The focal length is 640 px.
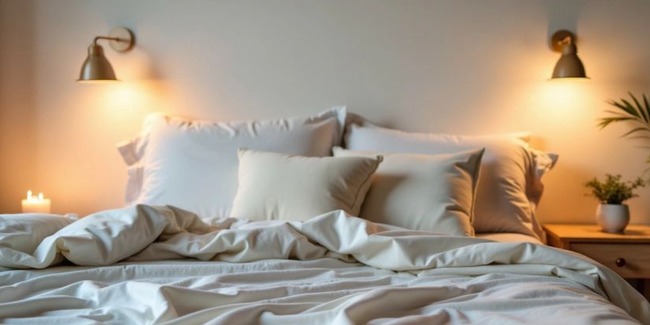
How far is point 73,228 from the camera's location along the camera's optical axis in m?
2.01

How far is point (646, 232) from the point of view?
2.89 meters

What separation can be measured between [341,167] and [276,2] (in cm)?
120

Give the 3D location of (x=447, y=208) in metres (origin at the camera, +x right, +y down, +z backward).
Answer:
(0.48, 0.18, -2.48)

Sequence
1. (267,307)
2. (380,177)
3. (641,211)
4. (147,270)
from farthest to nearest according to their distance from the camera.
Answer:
(641,211)
(380,177)
(147,270)
(267,307)

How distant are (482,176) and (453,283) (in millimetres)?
1169

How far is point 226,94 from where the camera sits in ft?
11.1

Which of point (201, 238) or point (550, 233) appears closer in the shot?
point (201, 238)

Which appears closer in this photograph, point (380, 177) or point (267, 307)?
point (267, 307)

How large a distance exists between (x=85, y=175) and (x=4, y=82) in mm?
661

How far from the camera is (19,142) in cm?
353

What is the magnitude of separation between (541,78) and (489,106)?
0.29 metres

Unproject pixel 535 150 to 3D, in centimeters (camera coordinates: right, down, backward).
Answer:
(101, -6, -304)

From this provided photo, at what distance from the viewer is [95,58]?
10.4 feet

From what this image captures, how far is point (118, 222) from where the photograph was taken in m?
2.02

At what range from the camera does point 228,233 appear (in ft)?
6.67

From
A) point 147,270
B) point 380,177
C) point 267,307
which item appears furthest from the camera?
point 380,177

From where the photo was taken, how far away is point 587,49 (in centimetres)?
315

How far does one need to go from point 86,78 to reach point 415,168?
5.49 ft

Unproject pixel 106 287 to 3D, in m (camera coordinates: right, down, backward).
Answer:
(-0.55, 0.32, -1.64)

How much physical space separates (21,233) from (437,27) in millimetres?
2159

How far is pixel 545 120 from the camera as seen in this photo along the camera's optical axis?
3.19 m

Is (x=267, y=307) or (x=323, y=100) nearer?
(x=267, y=307)
